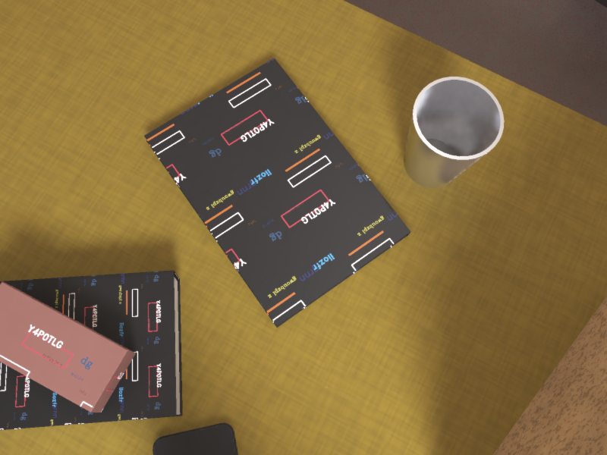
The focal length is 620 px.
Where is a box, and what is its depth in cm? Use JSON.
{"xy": [59, 350], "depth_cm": 48.0}
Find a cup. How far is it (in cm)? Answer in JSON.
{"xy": [451, 130], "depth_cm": 59.3}
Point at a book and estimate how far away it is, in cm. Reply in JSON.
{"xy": [276, 189], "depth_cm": 58.3}
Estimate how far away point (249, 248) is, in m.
0.565
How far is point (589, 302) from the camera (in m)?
0.577
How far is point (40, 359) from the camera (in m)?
0.478
